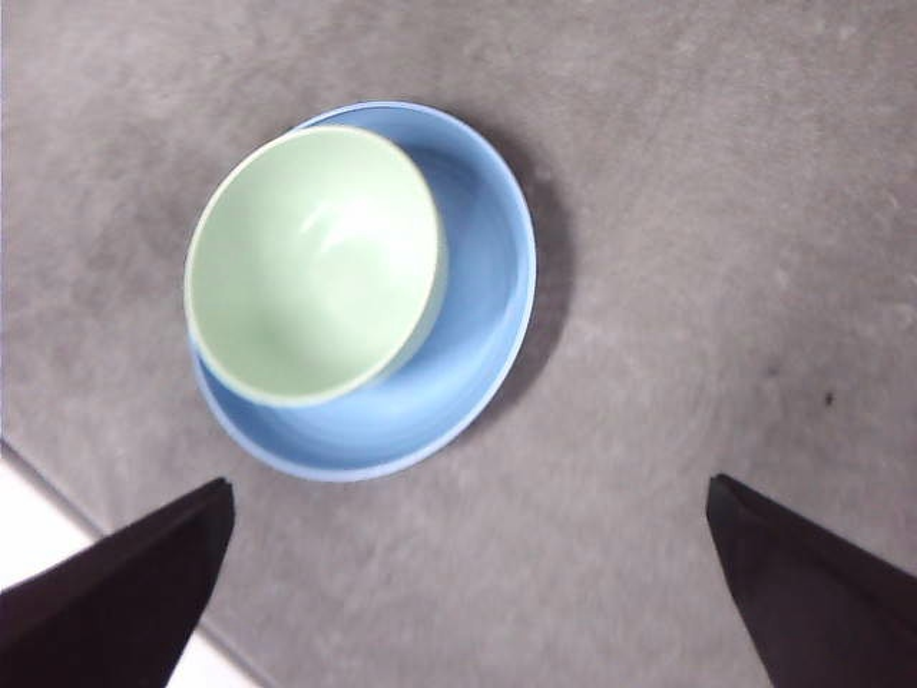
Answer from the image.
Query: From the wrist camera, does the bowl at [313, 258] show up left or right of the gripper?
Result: left
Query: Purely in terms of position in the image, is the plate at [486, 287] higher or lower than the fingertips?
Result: higher
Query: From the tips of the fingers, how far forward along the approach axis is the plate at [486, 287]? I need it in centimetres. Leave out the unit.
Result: 21.0
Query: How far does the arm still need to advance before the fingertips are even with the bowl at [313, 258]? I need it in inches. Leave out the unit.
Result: 9.6
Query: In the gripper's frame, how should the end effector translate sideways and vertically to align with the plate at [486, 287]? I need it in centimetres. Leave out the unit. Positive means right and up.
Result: 0.8, -2.0
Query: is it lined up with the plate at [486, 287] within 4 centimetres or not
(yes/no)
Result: yes
